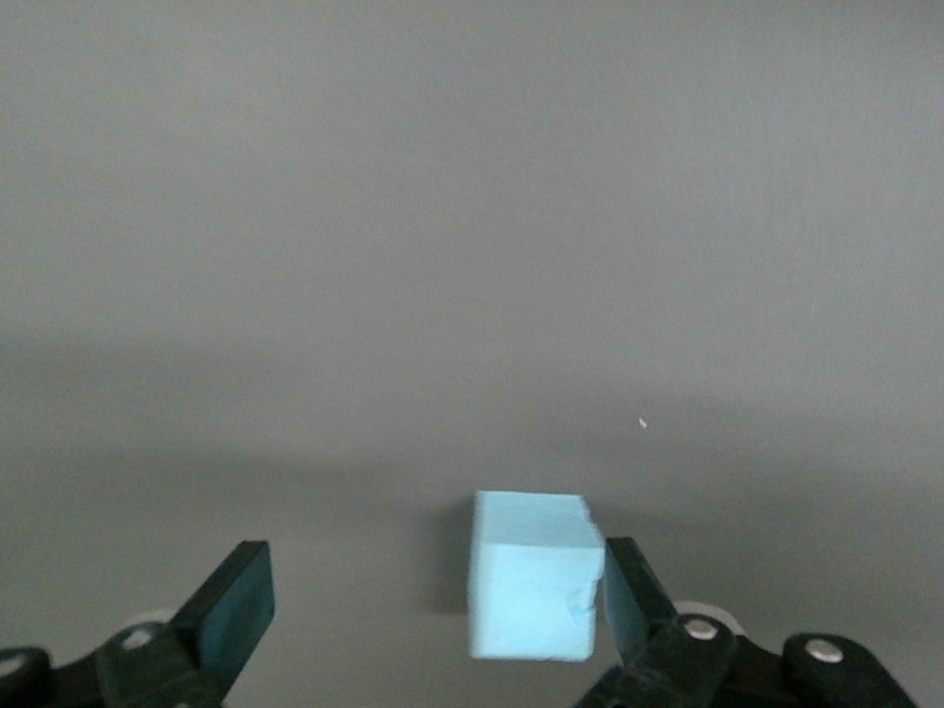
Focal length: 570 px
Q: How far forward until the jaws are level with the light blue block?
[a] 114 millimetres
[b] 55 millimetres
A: a
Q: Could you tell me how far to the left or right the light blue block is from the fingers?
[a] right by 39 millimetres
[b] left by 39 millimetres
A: a
